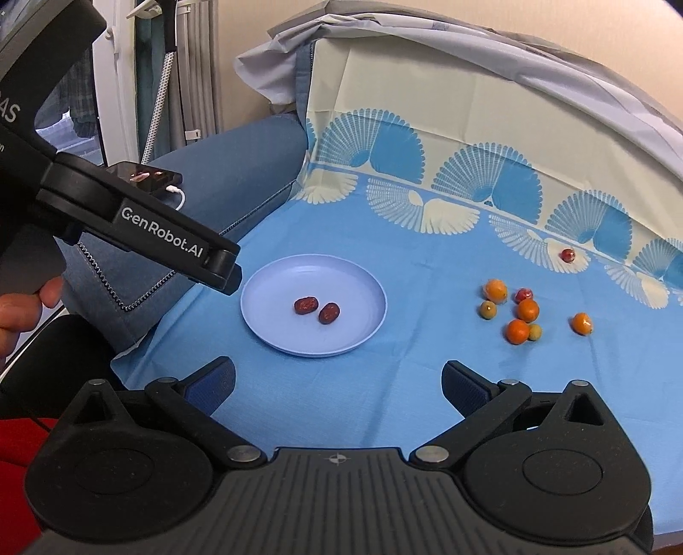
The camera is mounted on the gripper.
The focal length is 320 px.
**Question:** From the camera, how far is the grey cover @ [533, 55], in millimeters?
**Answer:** Around 479 millimeters

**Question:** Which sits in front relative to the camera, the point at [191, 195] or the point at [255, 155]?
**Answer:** The point at [191, 195]

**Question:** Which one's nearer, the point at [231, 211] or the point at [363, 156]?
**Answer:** The point at [231, 211]

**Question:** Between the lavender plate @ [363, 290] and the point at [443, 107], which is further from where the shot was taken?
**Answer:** The point at [443, 107]

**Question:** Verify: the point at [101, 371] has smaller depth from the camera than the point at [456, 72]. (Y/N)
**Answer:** Y

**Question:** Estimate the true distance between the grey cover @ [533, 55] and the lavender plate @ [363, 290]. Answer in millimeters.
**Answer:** Around 669 millimeters

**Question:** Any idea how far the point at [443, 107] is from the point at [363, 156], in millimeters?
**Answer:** Around 230 millimeters

